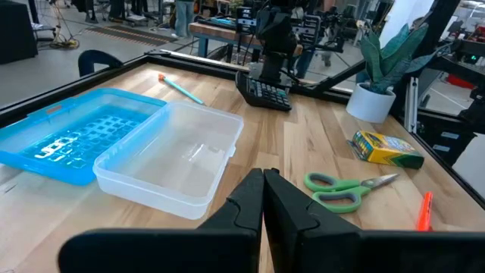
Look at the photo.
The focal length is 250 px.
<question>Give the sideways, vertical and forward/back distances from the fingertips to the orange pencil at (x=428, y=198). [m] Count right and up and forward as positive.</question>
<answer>(0.266, -0.153, 0.216)</answer>
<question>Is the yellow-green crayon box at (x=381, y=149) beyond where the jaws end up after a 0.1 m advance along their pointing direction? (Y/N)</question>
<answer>Y.</answer>
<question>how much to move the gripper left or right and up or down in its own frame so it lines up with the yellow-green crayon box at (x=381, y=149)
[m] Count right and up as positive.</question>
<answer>(0.235, -0.111)</answer>
